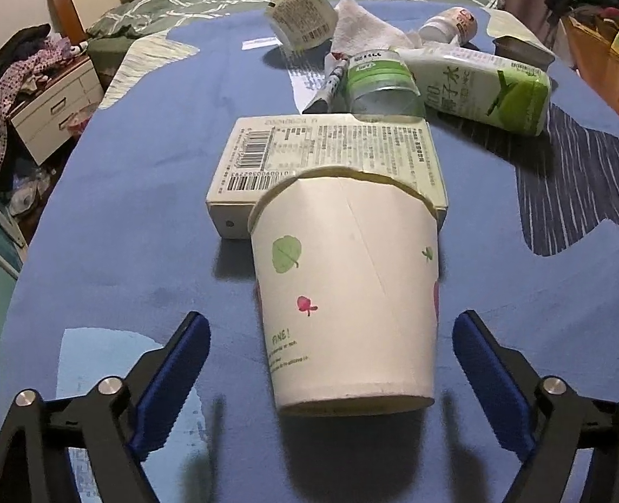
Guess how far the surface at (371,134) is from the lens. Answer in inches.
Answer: 6.8 inches
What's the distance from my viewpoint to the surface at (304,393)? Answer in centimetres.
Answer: 8.7 centimetres
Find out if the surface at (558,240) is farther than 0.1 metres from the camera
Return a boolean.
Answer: true
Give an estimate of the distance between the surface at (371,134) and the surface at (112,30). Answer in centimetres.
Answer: 198.8 centimetres
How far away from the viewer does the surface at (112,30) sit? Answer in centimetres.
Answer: 131.0 centimetres
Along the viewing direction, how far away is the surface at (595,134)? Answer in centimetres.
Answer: 21.2 centimetres
